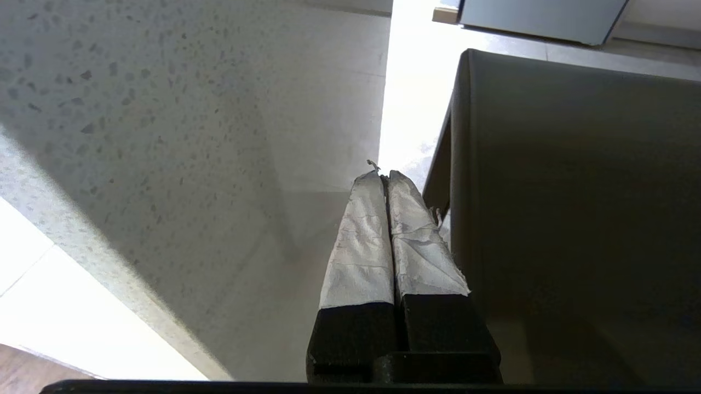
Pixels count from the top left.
range the surface at 436,88 to the surface at 413,56 ... 0.21 meters
measured depth of the surface at 599,25 ... 1.58 meters
closest to lens, the surface at 436,88 or the surface at 487,15 ... the surface at 436,88
nearer the camera, the surface at 407,38 or the surface at 437,96 ... the surface at 437,96
line length the surface at 407,38 to the surface at 437,96 ... 0.40 meters
true distance the surface at 487,15 to the surface at 495,17 ... 0.04 meters
